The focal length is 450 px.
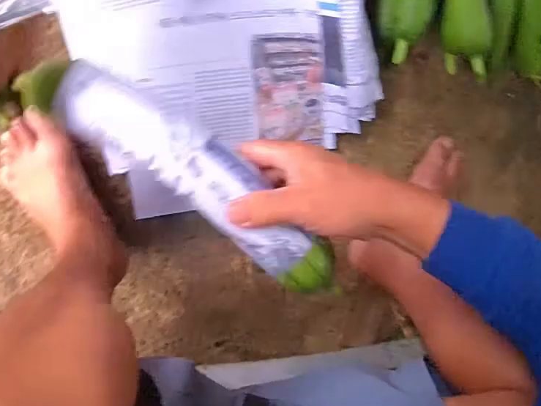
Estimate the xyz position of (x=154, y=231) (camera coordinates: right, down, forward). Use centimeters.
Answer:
(-15.8, 4.0, 60.2)

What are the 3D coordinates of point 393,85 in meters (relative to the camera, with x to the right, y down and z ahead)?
(0.184, -0.168, 0.629)

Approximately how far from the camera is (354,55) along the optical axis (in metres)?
0.506

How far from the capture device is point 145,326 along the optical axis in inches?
26.77

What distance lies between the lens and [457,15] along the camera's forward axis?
18.28 inches

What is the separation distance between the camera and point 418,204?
1.109 ft

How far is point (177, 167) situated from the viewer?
35.3 cm

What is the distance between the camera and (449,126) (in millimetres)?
677

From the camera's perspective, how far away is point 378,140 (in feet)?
2.106

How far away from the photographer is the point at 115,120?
34.3 centimetres

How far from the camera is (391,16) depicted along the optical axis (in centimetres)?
50.3

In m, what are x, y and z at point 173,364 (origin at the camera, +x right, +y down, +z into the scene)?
(-0.076, 0.133, 0.349)
